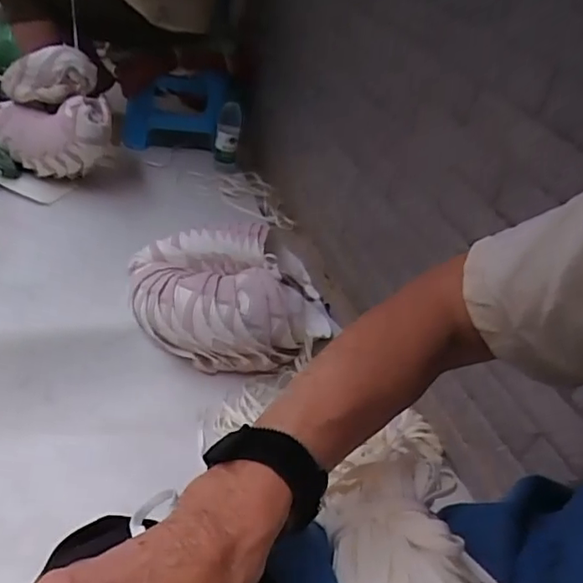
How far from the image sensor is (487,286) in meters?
0.315

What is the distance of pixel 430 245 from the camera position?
1100 mm

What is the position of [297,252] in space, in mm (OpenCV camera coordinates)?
(15, -94, 1333)

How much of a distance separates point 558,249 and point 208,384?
0.780 meters

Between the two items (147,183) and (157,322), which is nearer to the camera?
(157,322)

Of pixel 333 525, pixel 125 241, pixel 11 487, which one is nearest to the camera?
pixel 333 525

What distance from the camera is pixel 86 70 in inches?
54.38

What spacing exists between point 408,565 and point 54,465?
0.637 m

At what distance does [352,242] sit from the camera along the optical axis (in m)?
1.353

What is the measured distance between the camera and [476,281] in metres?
0.324

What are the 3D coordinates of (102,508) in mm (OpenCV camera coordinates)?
(-267, 306, 785)

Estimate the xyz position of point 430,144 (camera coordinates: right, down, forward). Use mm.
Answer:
(250, -265, 1002)

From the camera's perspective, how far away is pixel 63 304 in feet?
4.135

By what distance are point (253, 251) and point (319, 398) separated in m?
0.833

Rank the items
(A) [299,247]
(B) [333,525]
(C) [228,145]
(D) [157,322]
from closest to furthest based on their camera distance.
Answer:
1. (B) [333,525]
2. (D) [157,322]
3. (A) [299,247]
4. (C) [228,145]

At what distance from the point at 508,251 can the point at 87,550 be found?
1.030 feet

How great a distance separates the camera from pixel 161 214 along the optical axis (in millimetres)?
1530

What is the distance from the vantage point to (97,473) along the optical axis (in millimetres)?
816

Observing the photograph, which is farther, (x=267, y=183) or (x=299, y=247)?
(x=267, y=183)

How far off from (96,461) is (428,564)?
634 mm

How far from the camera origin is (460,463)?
90.9cm

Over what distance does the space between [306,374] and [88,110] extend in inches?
49.07

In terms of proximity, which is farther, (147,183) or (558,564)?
(147,183)
